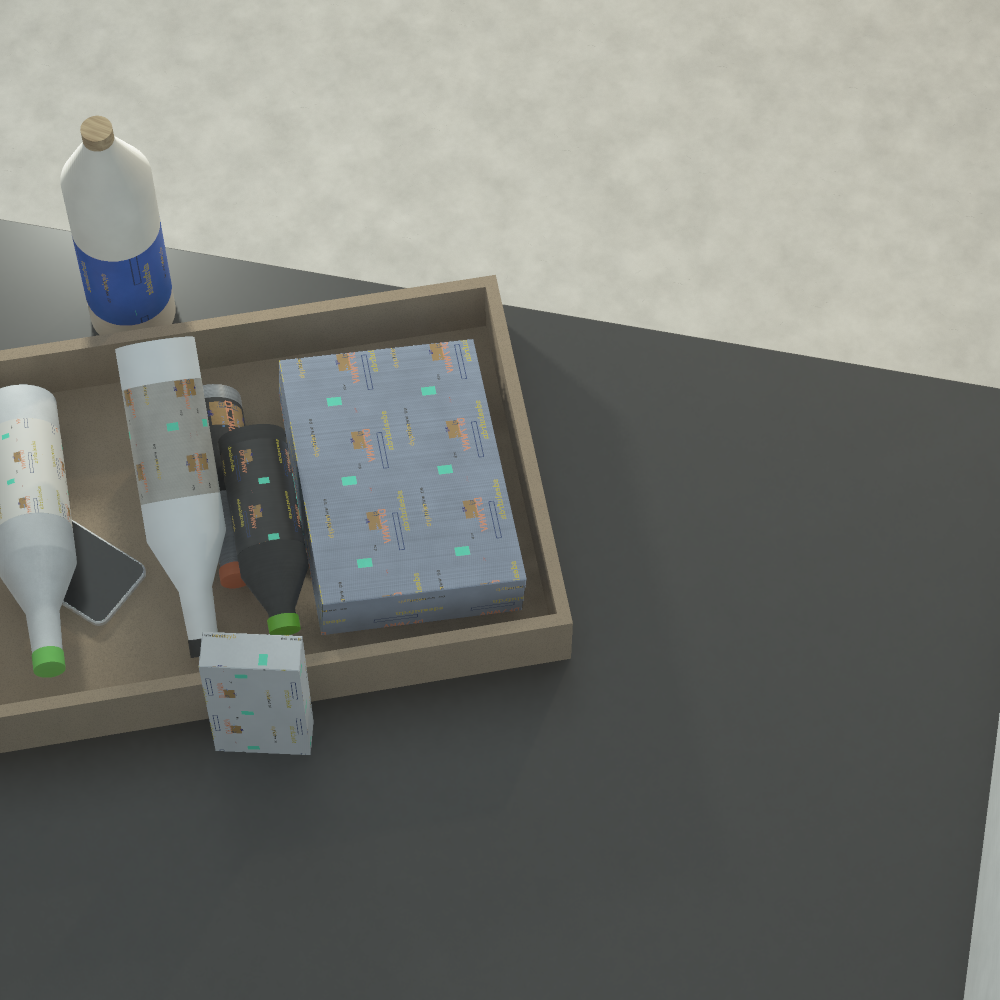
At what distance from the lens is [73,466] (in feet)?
9.312

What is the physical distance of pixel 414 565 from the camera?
2.684 metres

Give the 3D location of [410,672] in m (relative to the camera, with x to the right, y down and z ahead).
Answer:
(-0.085, 0.164, 2.700)

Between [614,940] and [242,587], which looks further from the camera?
[242,587]

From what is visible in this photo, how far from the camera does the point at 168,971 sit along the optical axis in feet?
8.472

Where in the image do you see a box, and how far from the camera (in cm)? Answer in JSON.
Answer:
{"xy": [400, 487], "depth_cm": 273.1}

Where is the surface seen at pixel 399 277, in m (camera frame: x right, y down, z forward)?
(-0.141, -0.312, 3.986)

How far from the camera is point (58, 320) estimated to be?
2927 millimetres

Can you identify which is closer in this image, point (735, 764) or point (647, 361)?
point (735, 764)

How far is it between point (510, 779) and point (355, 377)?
0.430 m

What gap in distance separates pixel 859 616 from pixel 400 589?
45.3 cm

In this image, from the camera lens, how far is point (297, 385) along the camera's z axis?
2787mm

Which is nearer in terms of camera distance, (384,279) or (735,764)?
(735,764)

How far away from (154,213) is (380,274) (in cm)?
123.8

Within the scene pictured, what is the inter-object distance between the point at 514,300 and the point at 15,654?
1.392 m

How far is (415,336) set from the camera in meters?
2.914

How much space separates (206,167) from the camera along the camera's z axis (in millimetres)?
4079

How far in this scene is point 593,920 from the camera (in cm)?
260.7
